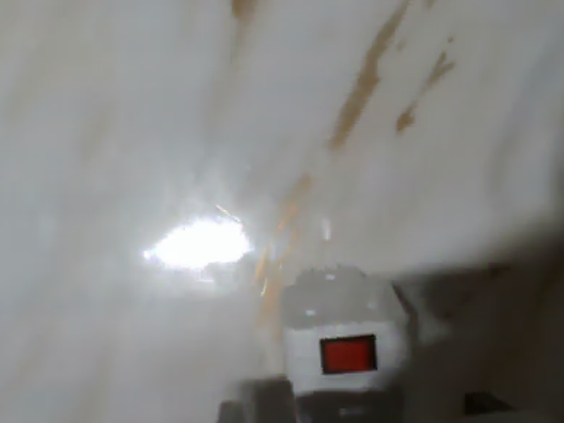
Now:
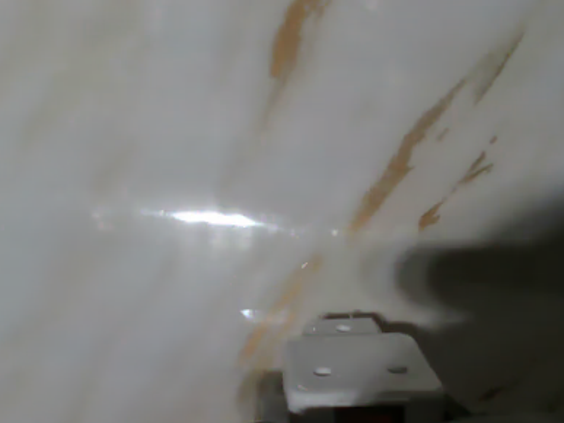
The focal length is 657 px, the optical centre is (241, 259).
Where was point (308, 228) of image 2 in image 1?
[291, 152]
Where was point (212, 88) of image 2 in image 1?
[179, 36]
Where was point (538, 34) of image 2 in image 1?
out of view
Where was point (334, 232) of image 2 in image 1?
[317, 152]
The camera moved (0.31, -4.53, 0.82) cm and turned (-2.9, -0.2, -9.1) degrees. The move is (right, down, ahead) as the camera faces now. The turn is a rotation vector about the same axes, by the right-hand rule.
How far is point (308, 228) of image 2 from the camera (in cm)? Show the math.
Match in image 1: (291, 152)
Lens distortion: small
Without the rotation = (291, 152) rotated by (2.9, 0.2, 9.1) degrees = (313, 127)
Disparity in y = 127 − 228 = -101 px
Pixels from centre = 127 − 259 = -132 px
Depth = (focal length × move down − pixels from centre × move ahead) / disparity = (657 × (-4.53) − (-132) × 0.82) / (-101) = (-2976.21 − (-108.24)) / (-101) = -2867.97 / (-101) = 28.4 cm
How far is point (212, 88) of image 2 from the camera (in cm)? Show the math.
Match in image 1: (179, 36)
Lens distortion: small
Without the rotation = (179, 36) rotated by (2.9, 0.2, 9.1) degrees = (220, -9)
Disparity in y = -9 − 88 = -97 px
Pixels from centre = -9 − 259 = -268 px
Depth = (focal length × move down − pixels from centre × move ahead) / disparity = (657 × (-4.53) − (-268) × 0.82) / (-97) = (-2976.21 − (-219.76)) / (-97) = -2756.45 / (-97) = 28.4 cm
